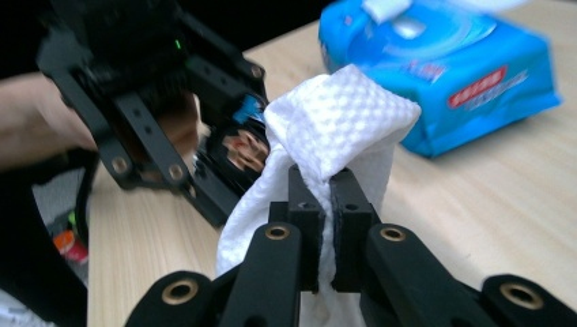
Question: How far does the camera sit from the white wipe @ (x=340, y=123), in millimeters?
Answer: ~93 mm

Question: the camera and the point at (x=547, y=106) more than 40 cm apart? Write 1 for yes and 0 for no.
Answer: 0

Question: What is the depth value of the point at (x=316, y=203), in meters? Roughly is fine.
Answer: ~0.08 m

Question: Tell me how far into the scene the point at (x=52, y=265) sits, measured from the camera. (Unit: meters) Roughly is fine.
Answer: ~0.37 m

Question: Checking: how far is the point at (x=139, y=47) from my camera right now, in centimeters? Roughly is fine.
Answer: ~14 cm

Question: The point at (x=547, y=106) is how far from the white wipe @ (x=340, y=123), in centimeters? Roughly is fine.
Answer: ~23 cm

